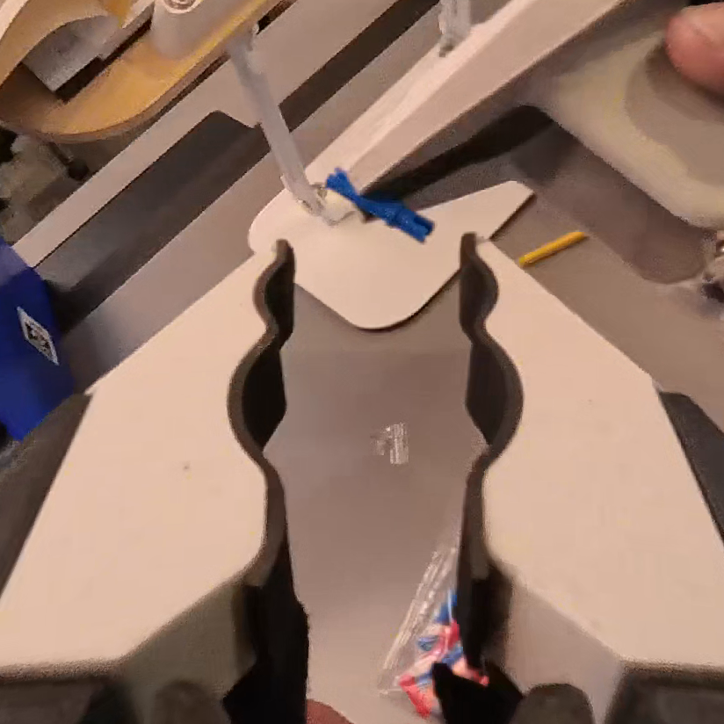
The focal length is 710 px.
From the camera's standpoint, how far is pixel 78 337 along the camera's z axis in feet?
1.61

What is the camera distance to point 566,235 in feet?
1.10

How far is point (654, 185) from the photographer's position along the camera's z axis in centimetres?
12.8

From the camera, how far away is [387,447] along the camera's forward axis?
321 mm

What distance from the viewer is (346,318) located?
14.78 inches
